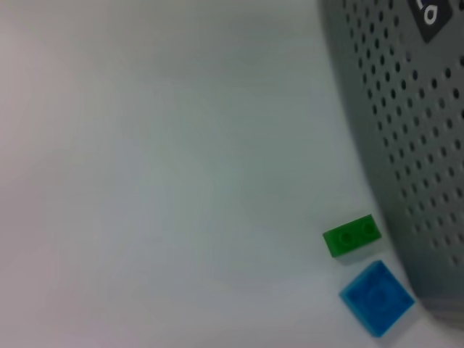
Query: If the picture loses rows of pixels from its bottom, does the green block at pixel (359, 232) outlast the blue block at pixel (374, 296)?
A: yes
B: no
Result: A
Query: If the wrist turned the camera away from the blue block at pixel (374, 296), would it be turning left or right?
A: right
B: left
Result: B
